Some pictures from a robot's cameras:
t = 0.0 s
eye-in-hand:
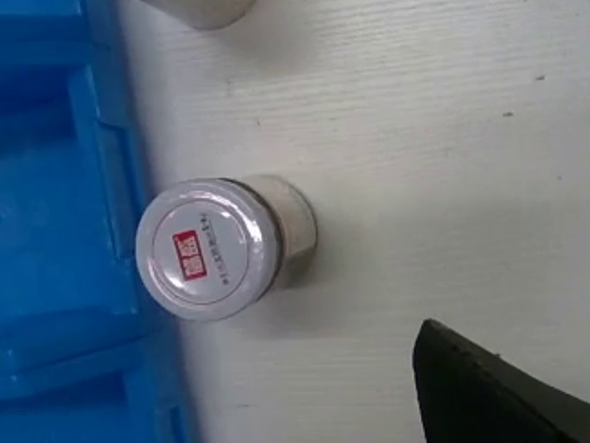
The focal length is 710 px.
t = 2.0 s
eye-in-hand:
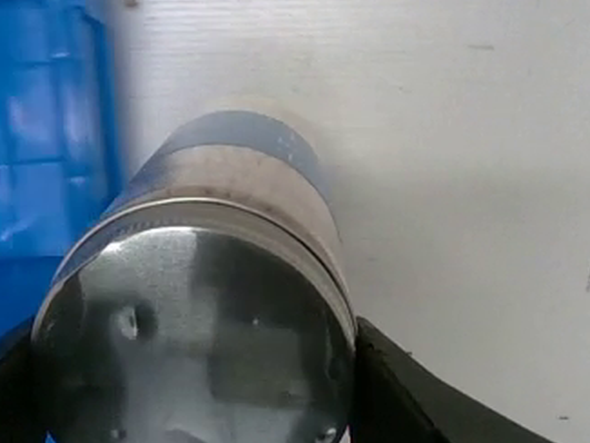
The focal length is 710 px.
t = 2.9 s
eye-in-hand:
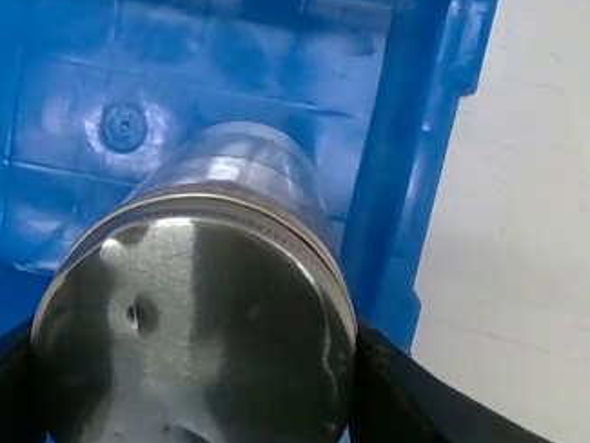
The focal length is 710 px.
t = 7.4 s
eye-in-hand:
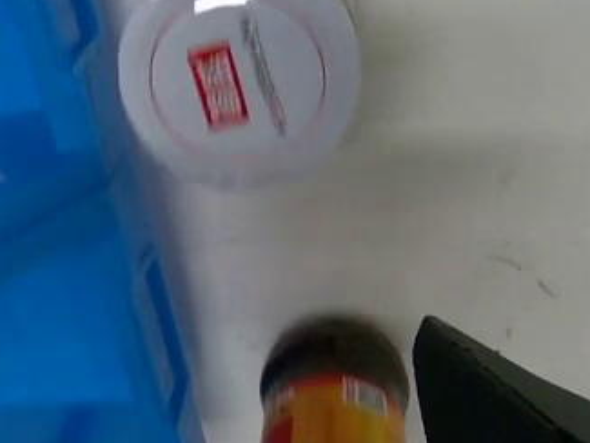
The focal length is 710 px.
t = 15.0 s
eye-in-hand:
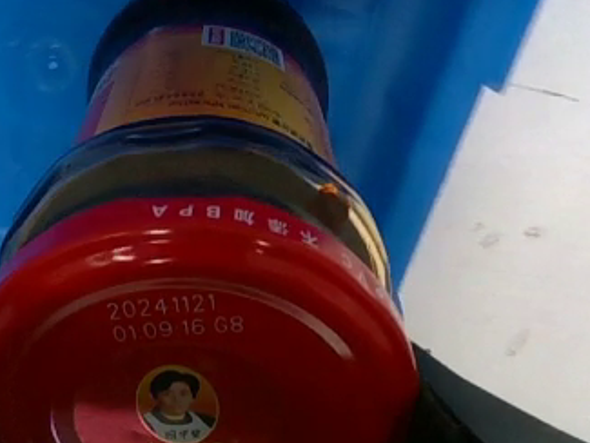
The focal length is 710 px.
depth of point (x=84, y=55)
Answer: 21.2 cm
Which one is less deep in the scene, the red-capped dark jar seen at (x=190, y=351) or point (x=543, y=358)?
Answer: The red-capped dark jar seen at (x=190, y=351)
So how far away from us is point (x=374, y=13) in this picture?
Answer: 21.4 cm
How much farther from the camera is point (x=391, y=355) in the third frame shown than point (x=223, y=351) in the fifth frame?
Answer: 3.3 cm
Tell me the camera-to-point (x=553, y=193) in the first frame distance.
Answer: 35.5 cm
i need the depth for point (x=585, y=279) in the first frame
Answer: 35.4 cm
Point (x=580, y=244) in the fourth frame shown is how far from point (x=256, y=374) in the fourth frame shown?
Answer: 15.4 cm
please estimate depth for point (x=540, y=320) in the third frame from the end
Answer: 30.1 cm
